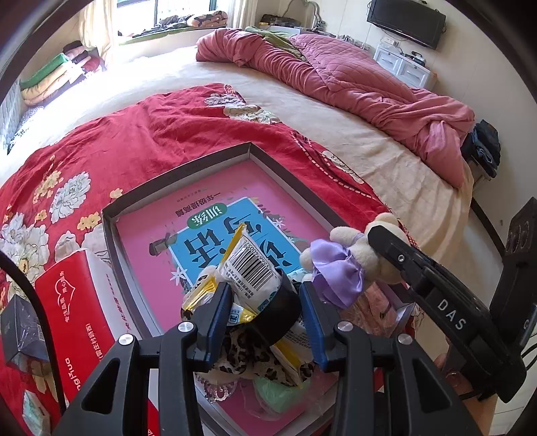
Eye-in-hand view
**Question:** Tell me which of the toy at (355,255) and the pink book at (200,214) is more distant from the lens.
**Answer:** The pink book.

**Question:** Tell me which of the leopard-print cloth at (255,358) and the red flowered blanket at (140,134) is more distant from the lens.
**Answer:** The red flowered blanket.

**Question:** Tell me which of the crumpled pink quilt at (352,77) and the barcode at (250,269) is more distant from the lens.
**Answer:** The crumpled pink quilt.

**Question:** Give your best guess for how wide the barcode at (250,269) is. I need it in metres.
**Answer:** Approximately 0.014 metres.

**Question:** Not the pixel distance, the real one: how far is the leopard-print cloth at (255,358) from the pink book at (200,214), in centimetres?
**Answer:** Approximately 17.2 centimetres.

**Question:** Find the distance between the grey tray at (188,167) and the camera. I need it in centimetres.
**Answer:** Approximately 24.0 centimetres.

